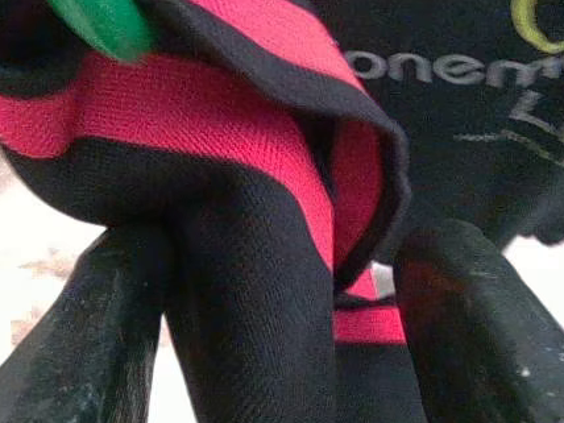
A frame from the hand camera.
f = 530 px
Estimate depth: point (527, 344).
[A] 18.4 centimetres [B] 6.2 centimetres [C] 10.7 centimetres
B
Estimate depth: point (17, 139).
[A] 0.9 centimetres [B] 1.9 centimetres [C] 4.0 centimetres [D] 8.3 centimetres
D
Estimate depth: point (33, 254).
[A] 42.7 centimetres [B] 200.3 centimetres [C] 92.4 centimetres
C
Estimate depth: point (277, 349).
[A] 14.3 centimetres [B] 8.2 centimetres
B
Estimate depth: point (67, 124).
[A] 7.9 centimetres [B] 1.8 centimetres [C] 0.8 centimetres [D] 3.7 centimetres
A
